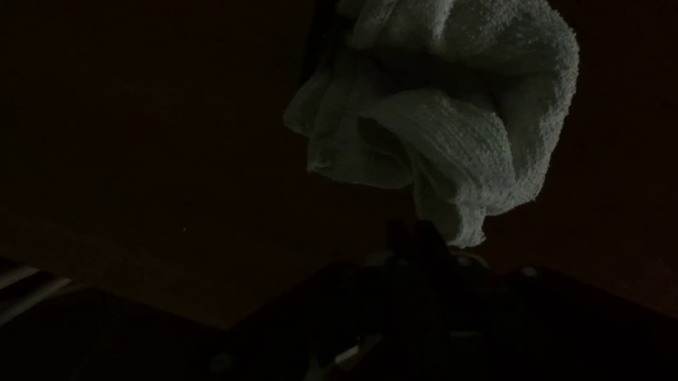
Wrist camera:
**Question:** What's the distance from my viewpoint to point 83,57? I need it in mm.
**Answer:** Around 369 millimetres

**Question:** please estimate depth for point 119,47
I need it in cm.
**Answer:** Around 36.2 centimetres

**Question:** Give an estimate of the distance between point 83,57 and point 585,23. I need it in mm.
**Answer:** Around 445 millimetres

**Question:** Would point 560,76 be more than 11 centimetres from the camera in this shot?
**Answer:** Yes

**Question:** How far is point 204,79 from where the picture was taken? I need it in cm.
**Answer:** Around 36.4 centimetres

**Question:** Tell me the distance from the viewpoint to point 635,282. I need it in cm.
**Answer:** Around 39.3 centimetres

